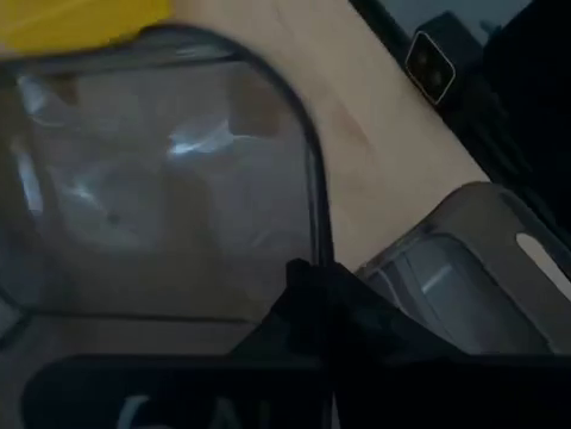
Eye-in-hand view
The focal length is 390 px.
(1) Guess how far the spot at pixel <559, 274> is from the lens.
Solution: 26.0 cm
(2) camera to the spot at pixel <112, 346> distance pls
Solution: 28.1 cm
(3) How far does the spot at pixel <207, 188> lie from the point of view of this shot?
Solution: 30.5 cm
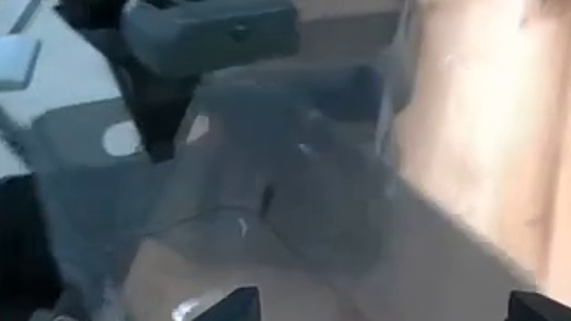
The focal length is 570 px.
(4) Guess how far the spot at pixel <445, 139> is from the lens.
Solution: 45.0 cm
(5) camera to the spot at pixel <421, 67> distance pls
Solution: 49.9 cm
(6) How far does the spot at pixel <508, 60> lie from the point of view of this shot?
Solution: 46.9 cm
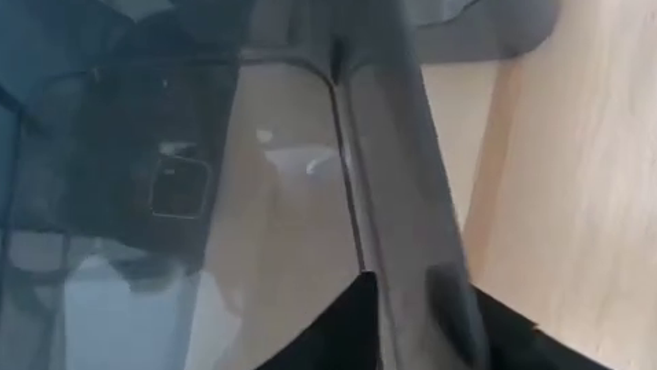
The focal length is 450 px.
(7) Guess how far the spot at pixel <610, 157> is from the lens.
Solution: 20.2 cm
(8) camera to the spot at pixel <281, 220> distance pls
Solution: 31.6 cm
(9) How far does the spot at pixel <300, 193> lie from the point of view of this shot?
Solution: 31.0 cm
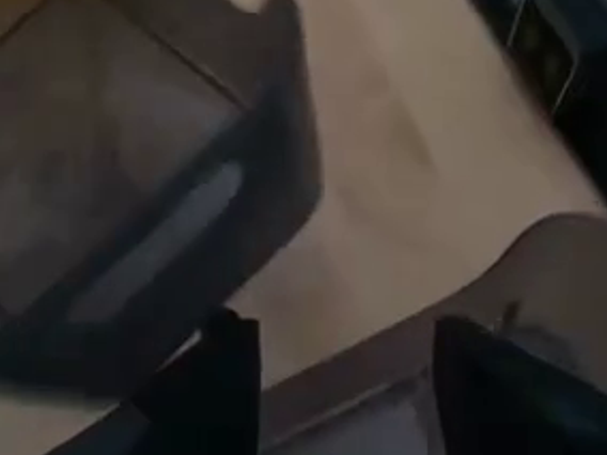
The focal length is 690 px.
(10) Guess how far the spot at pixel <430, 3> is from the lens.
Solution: 36.8 cm
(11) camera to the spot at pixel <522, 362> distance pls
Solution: 8.9 cm
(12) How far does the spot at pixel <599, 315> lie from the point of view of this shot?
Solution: 28.1 cm
